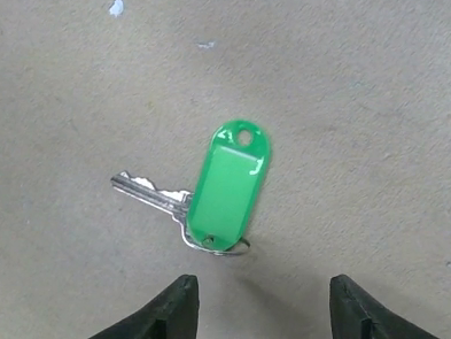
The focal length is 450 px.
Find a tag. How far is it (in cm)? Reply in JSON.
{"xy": [234, 164], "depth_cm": 16.4}
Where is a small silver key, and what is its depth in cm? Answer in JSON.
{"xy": [173, 202], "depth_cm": 17.2}
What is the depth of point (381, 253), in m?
0.16
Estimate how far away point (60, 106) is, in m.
0.17
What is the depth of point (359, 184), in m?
0.16
